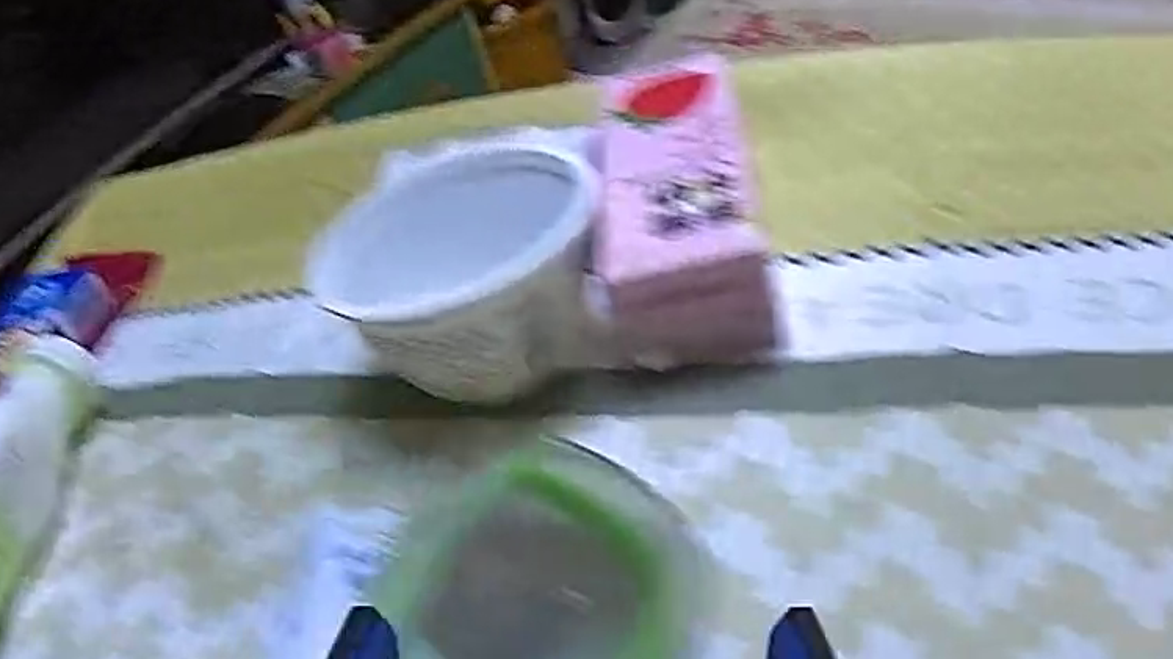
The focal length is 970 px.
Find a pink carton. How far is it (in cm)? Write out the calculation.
Location: (678, 244)
Edges: (598, 231), (751, 200)
Size in the image = √((751 − 598)² + (231 − 200)²) = 156 px
Real size ≈ 4.7 cm
Distance = focal length × real size / size in the image = 970 × 4.7 / 156 = 29.2 cm
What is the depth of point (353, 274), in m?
0.30
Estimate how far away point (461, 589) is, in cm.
16.7
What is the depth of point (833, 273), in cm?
30.4
